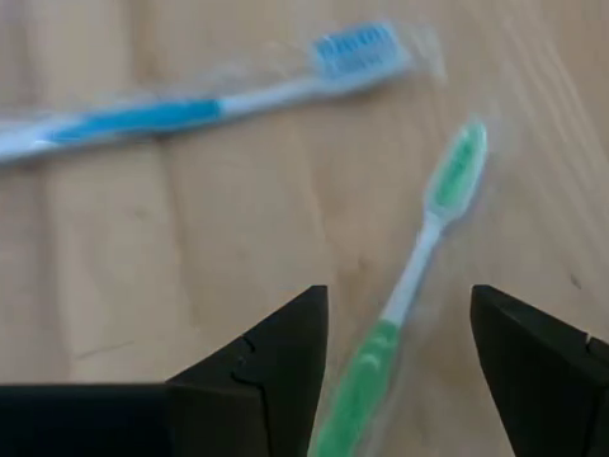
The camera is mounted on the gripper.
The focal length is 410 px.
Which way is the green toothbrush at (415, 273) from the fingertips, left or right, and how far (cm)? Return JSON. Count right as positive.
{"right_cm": 0.7}
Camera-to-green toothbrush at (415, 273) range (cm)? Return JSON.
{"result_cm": 12.9}
